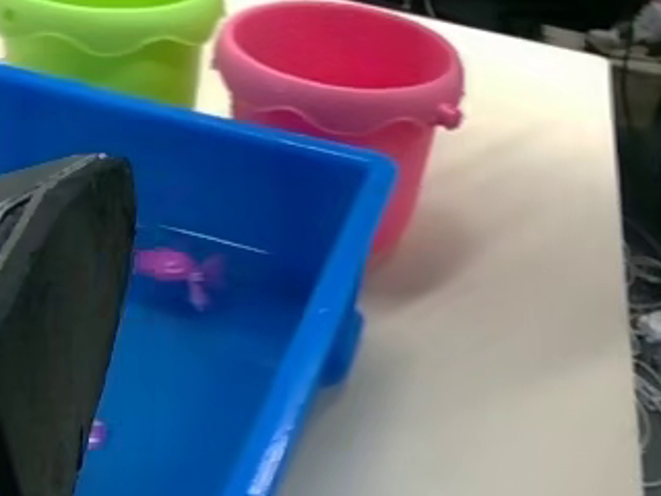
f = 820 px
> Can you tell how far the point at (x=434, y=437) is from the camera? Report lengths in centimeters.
Maybe 30.8 cm.
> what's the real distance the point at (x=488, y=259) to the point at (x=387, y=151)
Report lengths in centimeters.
My estimate is 9.5 cm.
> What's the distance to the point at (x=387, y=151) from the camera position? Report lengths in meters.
Somewhere near 0.345 m.
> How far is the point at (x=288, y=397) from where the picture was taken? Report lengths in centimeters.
It's roughly 21.4 cm from the lens.
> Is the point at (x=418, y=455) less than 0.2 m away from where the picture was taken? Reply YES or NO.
NO
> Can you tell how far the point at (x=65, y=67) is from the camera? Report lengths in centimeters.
Maybe 36.7 cm.
